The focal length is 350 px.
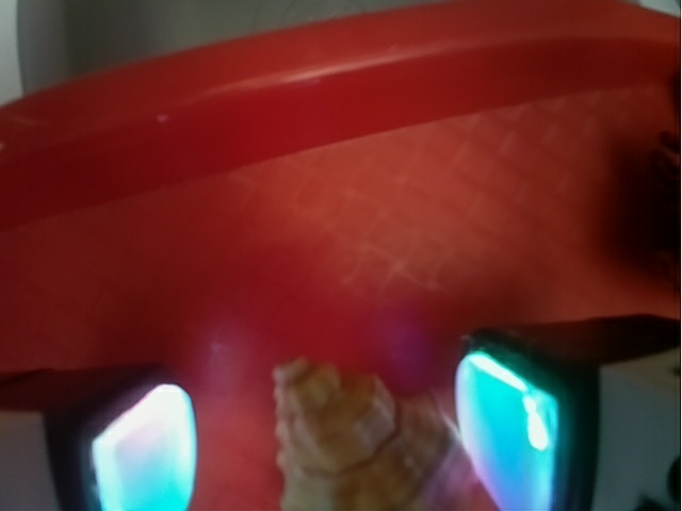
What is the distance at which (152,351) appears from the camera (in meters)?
0.084
